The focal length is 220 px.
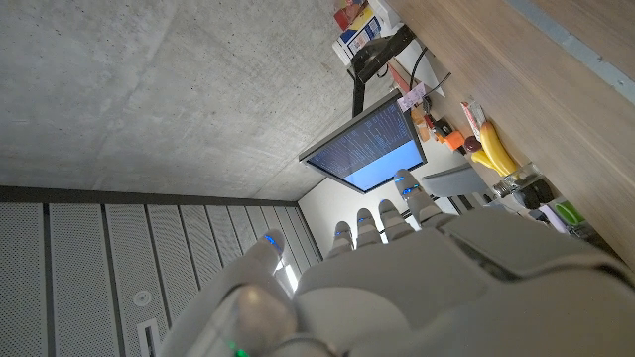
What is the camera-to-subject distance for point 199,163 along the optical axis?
4.570 feet

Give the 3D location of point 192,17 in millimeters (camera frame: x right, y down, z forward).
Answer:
(-454, -573, 795)

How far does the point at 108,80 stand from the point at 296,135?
102.4cm

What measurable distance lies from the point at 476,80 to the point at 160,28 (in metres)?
0.99

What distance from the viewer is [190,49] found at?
871 millimetres

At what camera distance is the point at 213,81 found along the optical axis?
1024 millimetres

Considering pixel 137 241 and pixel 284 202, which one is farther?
pixel 284 202

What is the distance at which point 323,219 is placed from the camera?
256.4 cm

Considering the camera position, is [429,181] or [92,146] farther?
[429,181]

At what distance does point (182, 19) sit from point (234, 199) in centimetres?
134.3

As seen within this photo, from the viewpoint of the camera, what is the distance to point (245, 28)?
0.91m

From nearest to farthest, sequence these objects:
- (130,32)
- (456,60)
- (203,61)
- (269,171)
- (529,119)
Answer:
(529,119) → (456,60) → (130,32) → (203,61) → (269,171)

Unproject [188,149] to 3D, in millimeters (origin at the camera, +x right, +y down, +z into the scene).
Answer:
(-749, -213, 1262)

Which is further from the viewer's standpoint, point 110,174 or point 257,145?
point 257,145

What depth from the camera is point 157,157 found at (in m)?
1.20

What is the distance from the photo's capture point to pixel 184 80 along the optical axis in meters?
0.96

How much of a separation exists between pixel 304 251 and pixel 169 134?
159.3 centimetres

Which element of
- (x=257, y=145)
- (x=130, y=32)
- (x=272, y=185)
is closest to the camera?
(x=130, y=32)

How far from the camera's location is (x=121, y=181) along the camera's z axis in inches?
47.80

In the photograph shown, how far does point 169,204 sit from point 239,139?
0.62m

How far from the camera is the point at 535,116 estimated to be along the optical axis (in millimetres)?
321

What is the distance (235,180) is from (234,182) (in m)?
0.03

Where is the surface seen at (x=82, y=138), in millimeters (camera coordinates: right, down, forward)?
(-1007, -201, 939)
